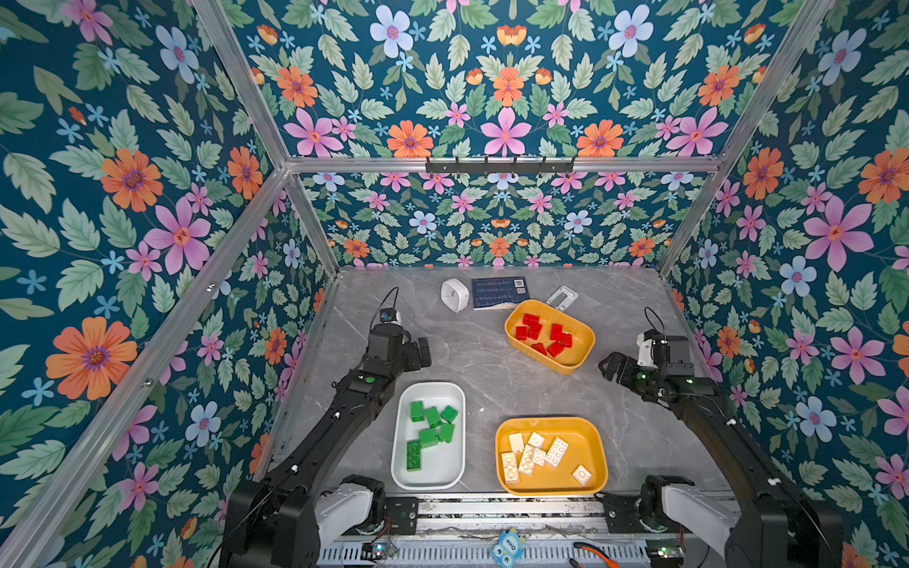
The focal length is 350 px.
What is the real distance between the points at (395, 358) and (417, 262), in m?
0.627
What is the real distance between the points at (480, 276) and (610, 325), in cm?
45.4
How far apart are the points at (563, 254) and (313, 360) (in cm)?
87.0
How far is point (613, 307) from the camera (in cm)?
112.1
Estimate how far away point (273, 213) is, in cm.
93.3
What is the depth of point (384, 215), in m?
1.088
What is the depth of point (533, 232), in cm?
114.6
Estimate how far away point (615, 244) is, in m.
1.184
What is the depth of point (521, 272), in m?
1.215
